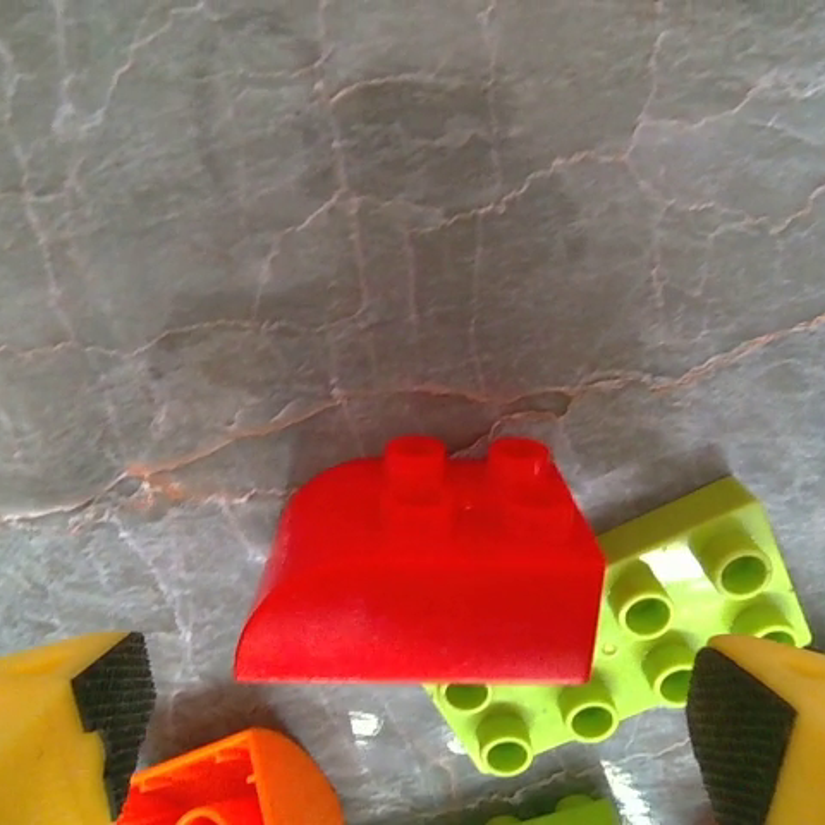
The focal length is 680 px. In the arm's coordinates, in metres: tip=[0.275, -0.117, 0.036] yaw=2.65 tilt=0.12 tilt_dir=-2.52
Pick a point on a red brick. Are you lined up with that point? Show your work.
Red brick: pixel (420, 576)
Where the gripper would land: (419, 664)
Offset right in the picture: about 0.000 m
Offset up in the picture: about 0.017 m
Picture right, in the arm's axes = (cos(yaw), sin(yaw)) = (cos(2.65), sin(2.65)) = (-0.882, 0.472)
Picture up, in the arm's axes = (-sin(yaw), cos(yaw)) = (-0.472, -0.882)
Move = offset right * picture right + offset up * picture up = 0.000 * (-0.882, 0.472) + 0.017 * (-0.472, -0.882) = (-0.008, -0.015) m
Goal = tip + move = (0.275, -0.117) + (-0.008, -0.015) = (0.267, -0.132) m
Length of the move = sqrt((-0.008)^2 + (-0.015)^2) = 0.017 m
Lined up (within 0.02 m)? 0.017 < 0.02, so yes
